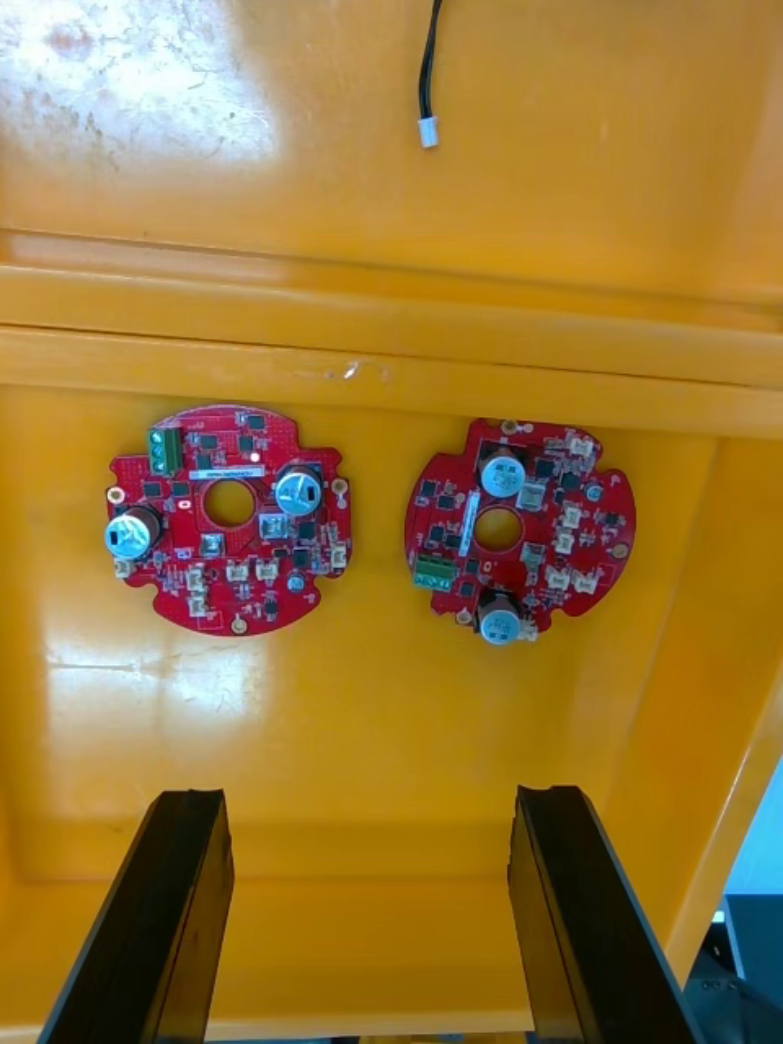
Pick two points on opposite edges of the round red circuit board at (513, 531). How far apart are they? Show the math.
Actual size ~ 9.0 cm
Edges: (407, 523), (631, 540)
Size in pixels = sqrt((631 - 407)**2 + (540 - 523)**2) = 225 px
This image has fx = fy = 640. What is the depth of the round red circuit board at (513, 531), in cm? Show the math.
Distance = focal length * actual size / size in pixels = 640 * 9.0 / 225 = 25.6 cm
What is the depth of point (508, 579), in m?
0.264
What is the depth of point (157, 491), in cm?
24.1
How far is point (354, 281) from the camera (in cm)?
21.8
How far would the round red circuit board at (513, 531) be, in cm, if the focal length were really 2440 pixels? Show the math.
Distance = focal length * actual size / size in pixels = 2440 * 9.0 / 225 = 97.6 cm
